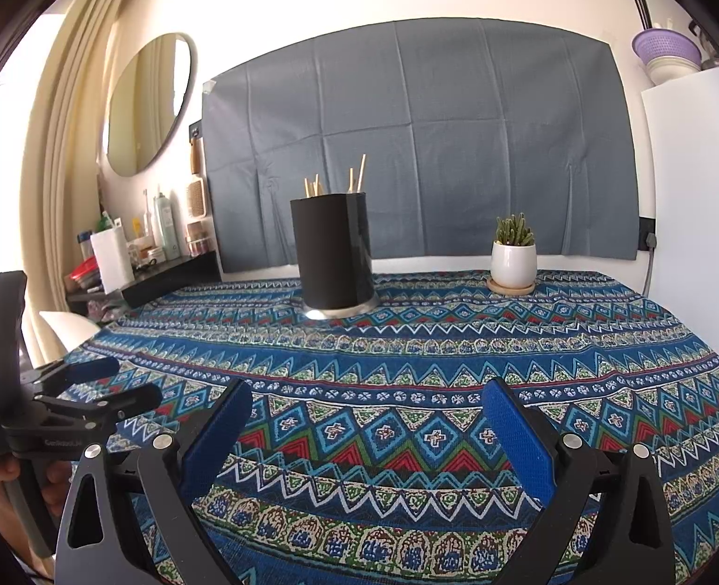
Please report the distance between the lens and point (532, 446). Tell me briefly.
Close to 6.4cm.
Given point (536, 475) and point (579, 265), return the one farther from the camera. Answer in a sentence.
It's point (579, 265).
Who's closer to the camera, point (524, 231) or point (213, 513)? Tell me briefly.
point (213, 513)
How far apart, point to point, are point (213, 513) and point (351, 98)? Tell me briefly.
Just about 72.6cm.
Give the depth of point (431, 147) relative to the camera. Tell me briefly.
Roughly 55.3cm from the viewpoint.
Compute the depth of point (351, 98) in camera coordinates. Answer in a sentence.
It's about 55.6cm away.
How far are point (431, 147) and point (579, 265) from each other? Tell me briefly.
roughly 44.3cm
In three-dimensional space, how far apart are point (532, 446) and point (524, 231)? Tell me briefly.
Around 40.7cm.
